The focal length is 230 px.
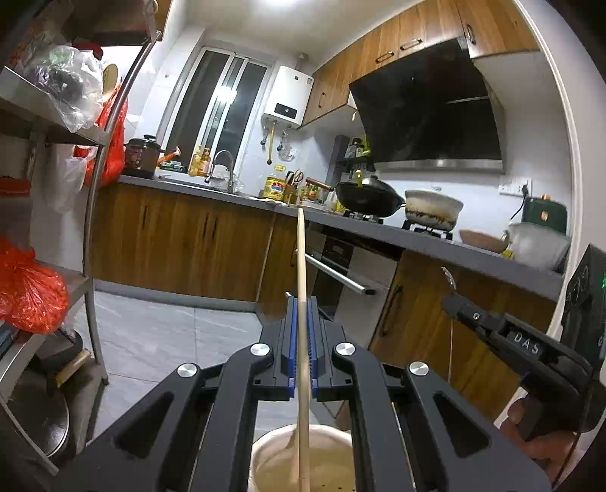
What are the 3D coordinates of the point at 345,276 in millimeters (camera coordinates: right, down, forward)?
(153, 96, 781)

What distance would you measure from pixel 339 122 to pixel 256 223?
38.77 inches

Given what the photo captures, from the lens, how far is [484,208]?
799mm

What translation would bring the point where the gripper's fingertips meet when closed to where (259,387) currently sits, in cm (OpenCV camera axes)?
(-1.3, 0.9, -6.7)

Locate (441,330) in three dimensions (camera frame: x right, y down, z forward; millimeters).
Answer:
(315, 184, 428)

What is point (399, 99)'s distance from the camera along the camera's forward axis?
0.974m

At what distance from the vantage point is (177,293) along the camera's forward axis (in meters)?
1.366

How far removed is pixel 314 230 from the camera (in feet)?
3.460

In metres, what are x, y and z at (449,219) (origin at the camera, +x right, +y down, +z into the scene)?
(0.537, -0.104, 0.715)

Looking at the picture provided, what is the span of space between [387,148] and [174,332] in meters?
1.651

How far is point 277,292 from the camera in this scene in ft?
4.295

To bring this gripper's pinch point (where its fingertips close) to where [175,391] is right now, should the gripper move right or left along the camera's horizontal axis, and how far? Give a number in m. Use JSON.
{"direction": "left", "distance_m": 0.037}

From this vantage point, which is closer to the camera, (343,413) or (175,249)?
(343,413)

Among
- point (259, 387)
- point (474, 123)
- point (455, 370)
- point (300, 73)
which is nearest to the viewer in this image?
point (259, 387)

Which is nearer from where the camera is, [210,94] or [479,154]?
[479,154]

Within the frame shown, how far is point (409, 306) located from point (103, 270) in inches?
65.43

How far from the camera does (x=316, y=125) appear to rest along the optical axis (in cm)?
174.0

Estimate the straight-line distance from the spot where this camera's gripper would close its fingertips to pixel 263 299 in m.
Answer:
1.420

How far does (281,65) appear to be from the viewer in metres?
1.697

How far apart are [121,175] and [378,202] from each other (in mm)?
1446

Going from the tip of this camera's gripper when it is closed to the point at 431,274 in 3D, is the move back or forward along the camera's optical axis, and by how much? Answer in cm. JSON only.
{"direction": "forward", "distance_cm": 35.2}

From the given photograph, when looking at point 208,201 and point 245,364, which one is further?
point 208,201

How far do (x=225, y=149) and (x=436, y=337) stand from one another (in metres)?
2.077

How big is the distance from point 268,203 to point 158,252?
0.773 meters

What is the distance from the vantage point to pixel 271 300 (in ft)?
4.504

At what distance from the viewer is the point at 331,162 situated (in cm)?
189.4

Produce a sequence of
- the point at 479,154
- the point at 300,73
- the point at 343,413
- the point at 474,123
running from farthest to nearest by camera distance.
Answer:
the point at 300,73, the point at 479,154, the point at 474,123, the point at 343,413
